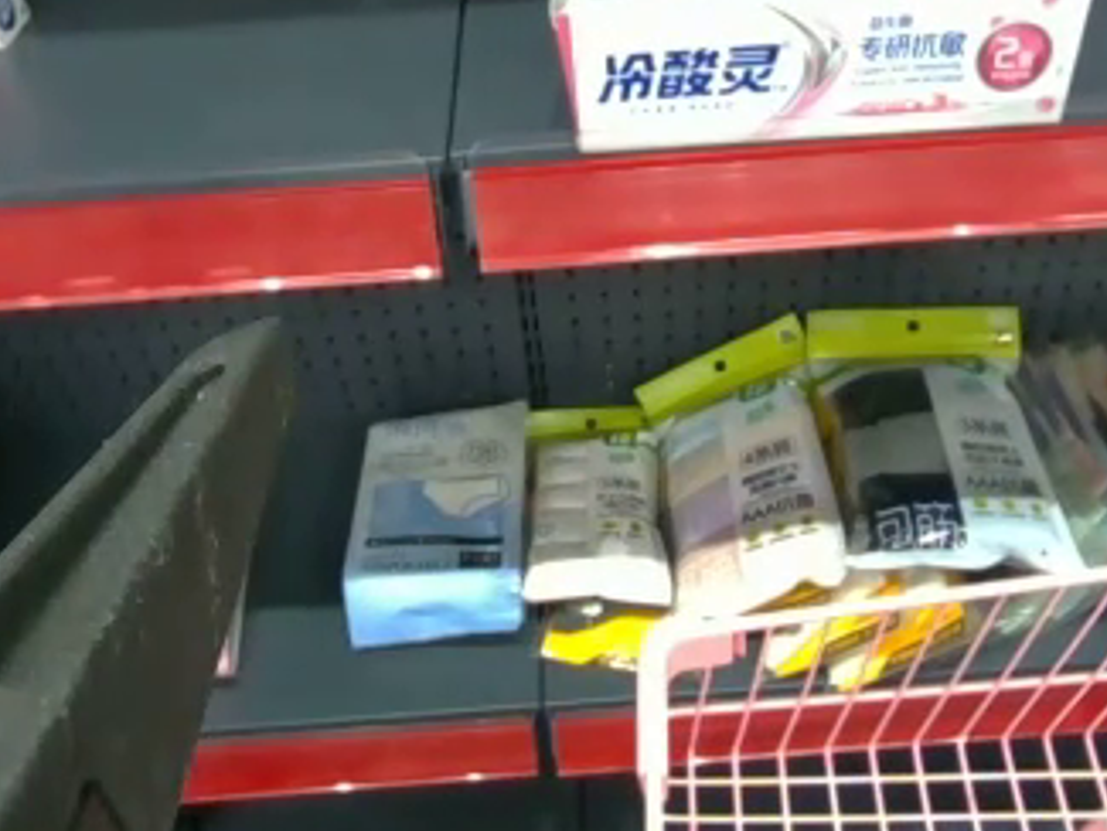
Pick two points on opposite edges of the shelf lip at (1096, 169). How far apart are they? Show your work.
Physical size ≈ 3.9 cm
Opposite edges: (1094, 123), (1100, 225)
Size in pixels = √((1100 - 1094)² + (225 - 123)²) = 102 px
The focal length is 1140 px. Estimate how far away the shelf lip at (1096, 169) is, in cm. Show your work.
Depth = focal length · physical size / size in pixels = 1140 · 3.9 / 102 = 43.6 cm
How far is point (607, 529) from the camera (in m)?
0.791
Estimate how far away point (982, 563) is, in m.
0.698
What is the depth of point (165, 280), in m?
0.432
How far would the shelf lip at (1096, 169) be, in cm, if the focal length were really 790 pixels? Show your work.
Depth = focal length · physical size / size in pixels = 790 · 3.9 / 102 = 30.2 cm
